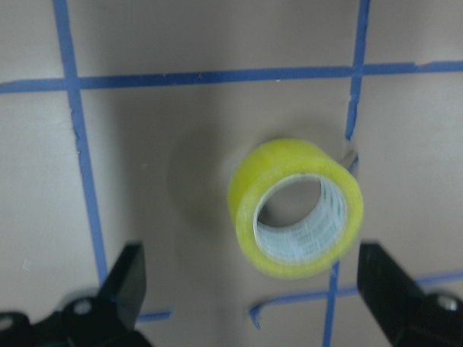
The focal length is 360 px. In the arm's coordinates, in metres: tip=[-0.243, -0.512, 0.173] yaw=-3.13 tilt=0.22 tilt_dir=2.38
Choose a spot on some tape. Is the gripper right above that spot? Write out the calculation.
Tape: pixel (300, 249)
Going straight down, the gripper lands at: (211, 140)
Gap right in the picture ≈ 0.074 m
Gap up in the picture ≈ -0.099 m
Picture right, in the arm's axes = (cos(yaw), sin(yaw)) = (cos(-3.13), sin(-3.13)) = (-1.000, -0.012)
Picture up, in the arm's axes = (-sin(yaw), cos(yaw)) = (0.012, -1.000)
Move = gap right * picture right + gap up * picture up = 0.074 * (-1.000, -0.012) + (-0.099) * (0.012, -1.000) = (-0.075, 0.098) m
Goal = tip + move = (-0.243, -0.512) + (-0.075, 0.098) = (-0.318, -0.414) m
Distance to move = sqrt((-0.075)^2 + 0.098^2) = 0.123 m
Lined up (within 0.02 m)? 0.123 >= 0.02, so no
